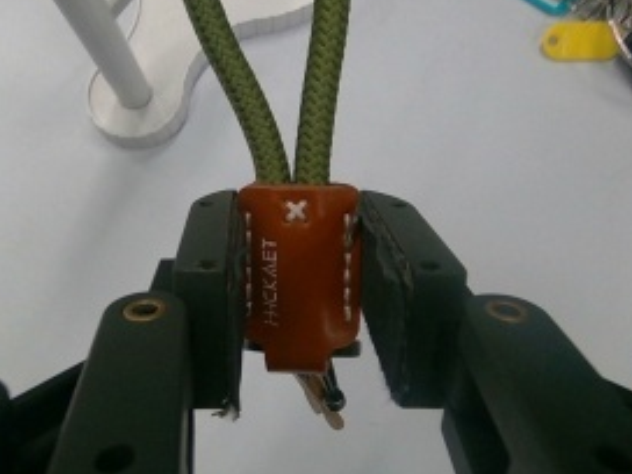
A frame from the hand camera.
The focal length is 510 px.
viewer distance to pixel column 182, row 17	12 inches
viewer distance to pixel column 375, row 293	4 inches
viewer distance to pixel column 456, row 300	3 inches
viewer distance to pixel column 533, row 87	13 inches
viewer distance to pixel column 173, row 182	11 inches
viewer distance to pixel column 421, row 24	13 inches
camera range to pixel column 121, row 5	9 inches
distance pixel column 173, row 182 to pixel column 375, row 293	9 inches
